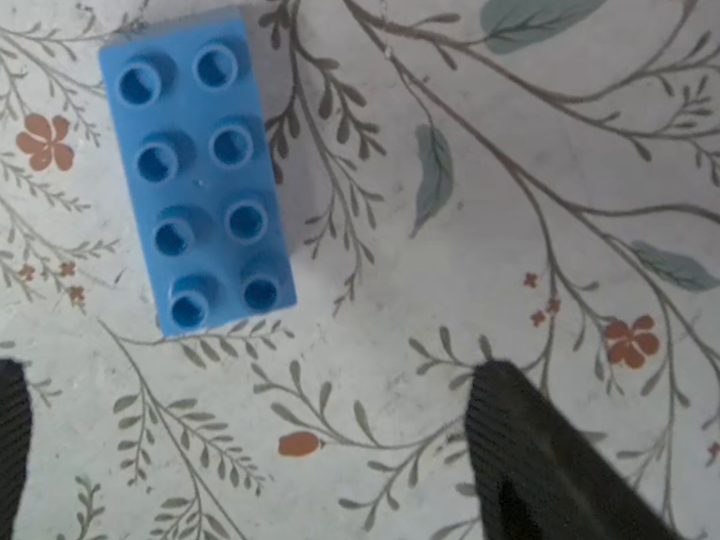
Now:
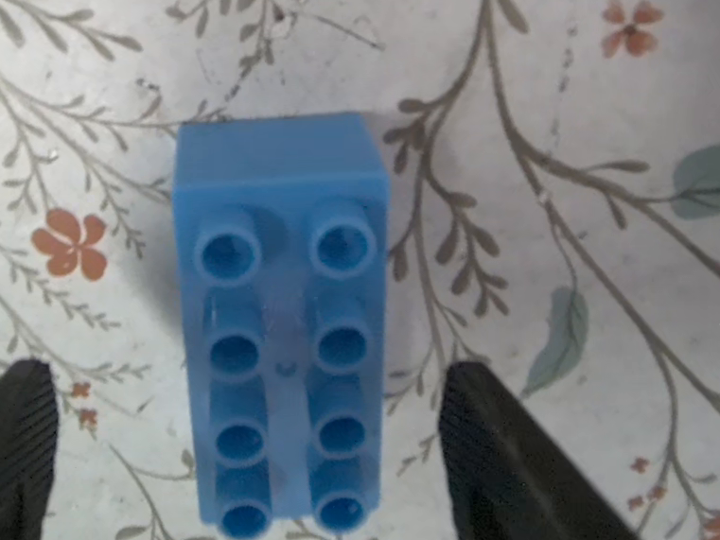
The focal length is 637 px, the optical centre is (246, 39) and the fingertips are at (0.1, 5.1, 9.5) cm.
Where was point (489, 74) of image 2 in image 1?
out of view
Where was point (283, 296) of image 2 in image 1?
[183, 117]
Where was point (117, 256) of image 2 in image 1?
[81, 147]
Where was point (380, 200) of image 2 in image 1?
[240, 38]
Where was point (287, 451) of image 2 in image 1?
[213, 251]
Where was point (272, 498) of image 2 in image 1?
[208, 295]
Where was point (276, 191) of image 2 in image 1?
[166, 42]
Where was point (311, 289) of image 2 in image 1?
[200, 106]
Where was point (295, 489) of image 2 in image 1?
[226, 285]
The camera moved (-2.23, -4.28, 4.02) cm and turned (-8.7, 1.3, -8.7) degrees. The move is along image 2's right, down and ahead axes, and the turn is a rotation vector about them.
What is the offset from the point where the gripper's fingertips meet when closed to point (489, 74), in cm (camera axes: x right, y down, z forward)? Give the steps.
In image 1: out of view, so can't triangulate
Depth ≈ 10.9 cm
Right of the camera = (x - centre x) * depth / focal length = (489 - 246) * 10.9 / 637 = 4.2 cm
Down from the camera = (y - centre y) * depth / focal length = (74 - 39) * 10.9 / 637 = 0.6 cm
Offset = (right, down, depth) - fingertips = (4.2, 0.6, 10.9) - (0.1, 5.1, 9.5) = (4.1, -4.5, 1.4) cm
Between the fingers? no
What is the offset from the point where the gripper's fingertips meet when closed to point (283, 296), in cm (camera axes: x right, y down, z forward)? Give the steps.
In image 1: (183, 117)
Lens distortion: small
Corrected for the turn = (183, 117) rotated by (8.7, -1.3, 8.7) degrees = (165, 9)
Disparity in y = 9 - 296 = -287 px
Pixels from centre = 9 - 39 = -30 px
Depth = (focal length * move down - pixels from centre * move ahead) / disparity = (637 * (-4.28) - (-30) * 4.02) / (-287) = (-2726.36 - (-120.6)) / (-287) = -2605.76 / (-287) = 9.1 cm
Right of the camera ≈ 0.5 cm
Down from the camera ≈ 3.4 cm
Offset = (right, down, depth) - fingertips = (0.5, 3.4, 9.1) - (0.1, 5.1, 9.5) = (0.4, -1.7, -0.4) cm
Between the fingers? maybe
